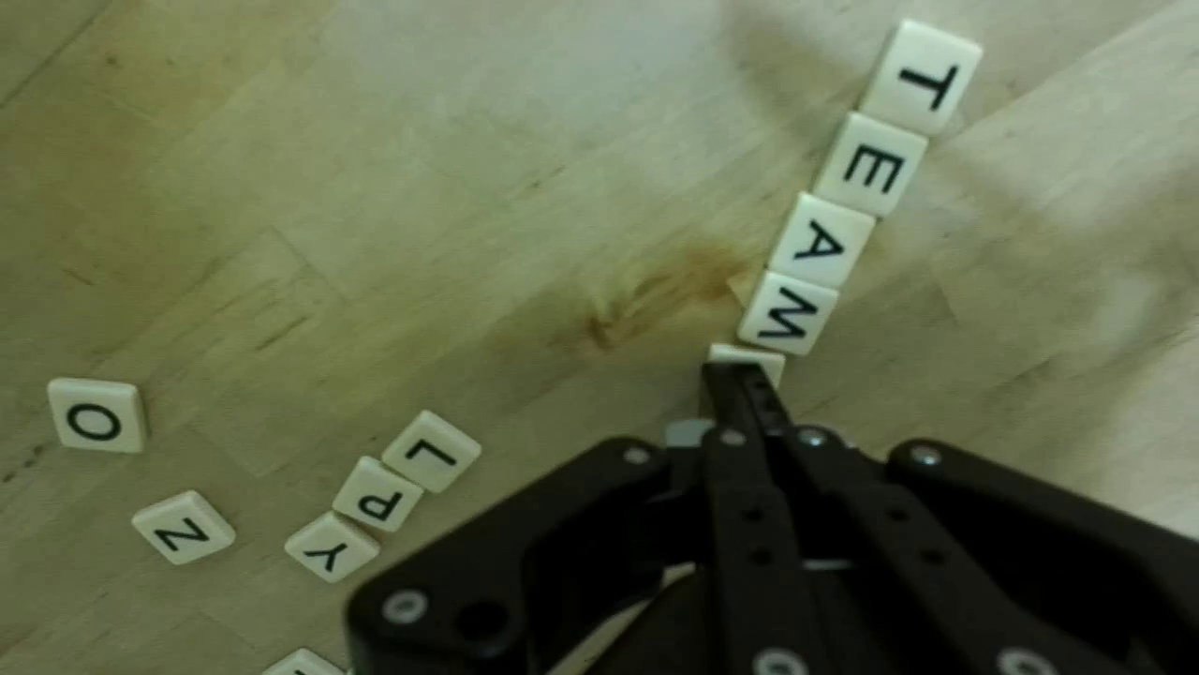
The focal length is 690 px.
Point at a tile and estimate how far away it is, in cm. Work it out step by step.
Pixel: (431, 453)
Edge pixels: (401, 432), (462, 472)
Size in pixels = √((462 - 401)² + (472 - 432)²) = 73 px
Real size ≈ 1.9 cm
Distance = focal length · real size / size in pixels = 690 · 1.9 / 73 = 18.0 cm
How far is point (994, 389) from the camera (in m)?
0.182
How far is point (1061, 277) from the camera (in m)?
0.167
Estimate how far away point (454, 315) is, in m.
0.162
